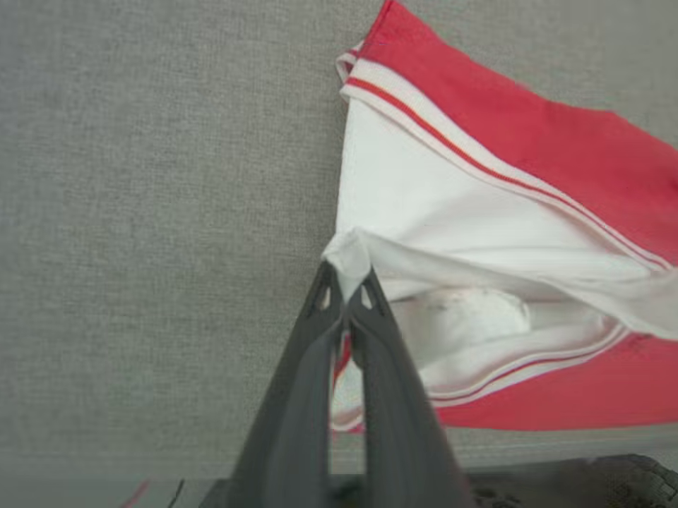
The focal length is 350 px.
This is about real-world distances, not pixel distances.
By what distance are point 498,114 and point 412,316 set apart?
4.51 inches

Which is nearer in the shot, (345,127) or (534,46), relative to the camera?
(345,127)

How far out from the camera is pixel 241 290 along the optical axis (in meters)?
0.146

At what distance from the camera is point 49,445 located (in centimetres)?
12.8

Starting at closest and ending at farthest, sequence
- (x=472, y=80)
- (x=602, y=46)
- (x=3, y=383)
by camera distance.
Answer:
(x=3, y=383) → (x=472, y=80) → (x=602, y=46)

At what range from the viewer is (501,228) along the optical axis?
167mm

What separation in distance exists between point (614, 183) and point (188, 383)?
23.8 cm

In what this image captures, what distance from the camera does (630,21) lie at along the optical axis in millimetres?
203

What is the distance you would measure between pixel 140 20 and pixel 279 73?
0.217 ft

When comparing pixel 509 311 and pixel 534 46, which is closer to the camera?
pixel 509 311

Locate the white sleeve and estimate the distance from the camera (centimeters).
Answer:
(446,233), 15.9 centimeters

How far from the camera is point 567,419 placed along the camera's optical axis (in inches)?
7.12

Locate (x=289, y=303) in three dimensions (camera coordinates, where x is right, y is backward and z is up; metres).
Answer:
(-0.021, -0.150, -0.021)

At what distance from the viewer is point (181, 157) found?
14.3 cm

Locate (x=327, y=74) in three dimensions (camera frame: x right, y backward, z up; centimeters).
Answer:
(-0.5, -15.9, 8.5)

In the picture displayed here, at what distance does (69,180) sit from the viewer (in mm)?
134

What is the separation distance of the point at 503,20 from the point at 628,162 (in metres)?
0.105

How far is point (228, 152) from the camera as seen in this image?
14.7 cm
